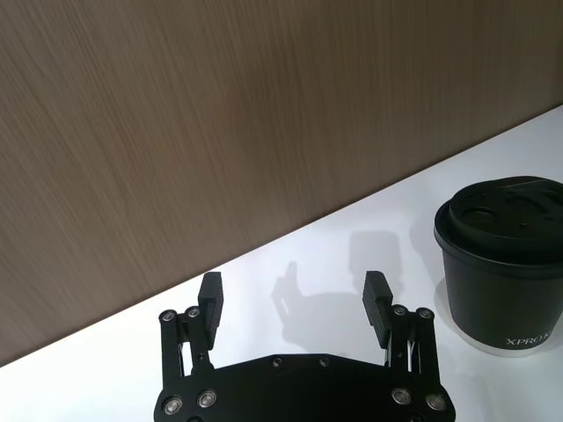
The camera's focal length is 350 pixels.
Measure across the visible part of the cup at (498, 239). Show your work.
Actual size ≈ 11.4 cm
Edges: (498, 179), (498, 349)
Apparent size = 349 − 179 = 170 px
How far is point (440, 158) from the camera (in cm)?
51.5
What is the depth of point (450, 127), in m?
0.501
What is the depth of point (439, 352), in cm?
25.1
